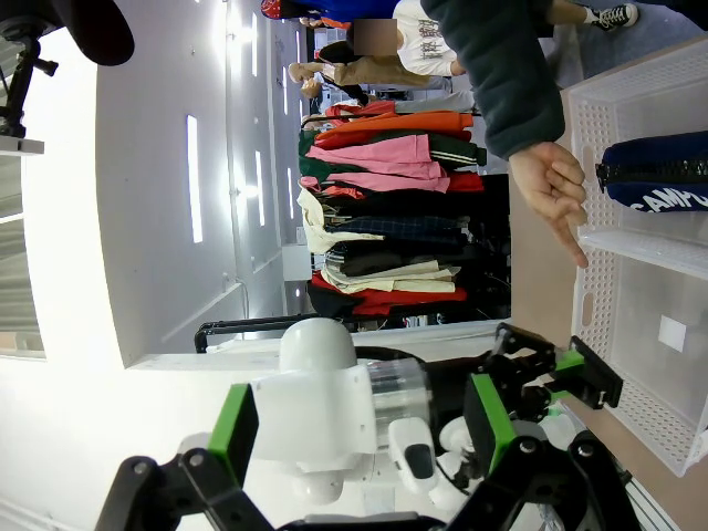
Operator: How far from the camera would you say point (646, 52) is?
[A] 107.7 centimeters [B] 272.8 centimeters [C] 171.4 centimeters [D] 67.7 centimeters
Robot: [A] 107.7 centimeters
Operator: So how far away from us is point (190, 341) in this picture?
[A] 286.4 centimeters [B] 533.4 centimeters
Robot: [A] 286.4 centimeters
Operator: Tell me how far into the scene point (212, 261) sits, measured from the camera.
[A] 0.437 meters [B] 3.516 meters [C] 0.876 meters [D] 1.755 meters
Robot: [B] 3.516 meters
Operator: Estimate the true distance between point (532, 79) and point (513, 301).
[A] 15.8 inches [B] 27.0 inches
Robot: [B] 27.0 inches
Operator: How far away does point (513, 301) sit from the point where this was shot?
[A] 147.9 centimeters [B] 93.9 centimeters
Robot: [B] 93.9 centimeters
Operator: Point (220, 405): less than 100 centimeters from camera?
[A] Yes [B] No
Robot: [B] No
